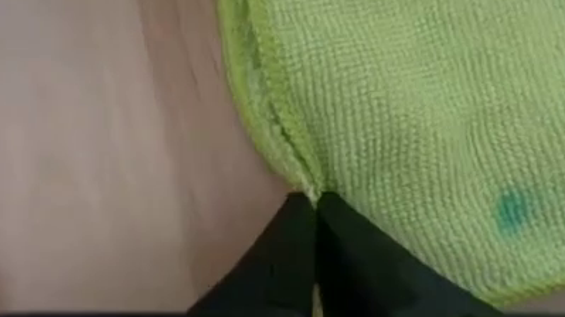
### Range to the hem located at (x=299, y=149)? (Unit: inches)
4.2 inches.

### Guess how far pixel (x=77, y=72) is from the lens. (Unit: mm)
110 millimetres.

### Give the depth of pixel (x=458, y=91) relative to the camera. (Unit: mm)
112 millimetres.

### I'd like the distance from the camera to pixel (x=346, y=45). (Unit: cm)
11.0 centimetres.

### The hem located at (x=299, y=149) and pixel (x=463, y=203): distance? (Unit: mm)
39 millimetres.

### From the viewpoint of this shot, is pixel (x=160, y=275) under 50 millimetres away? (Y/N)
N.

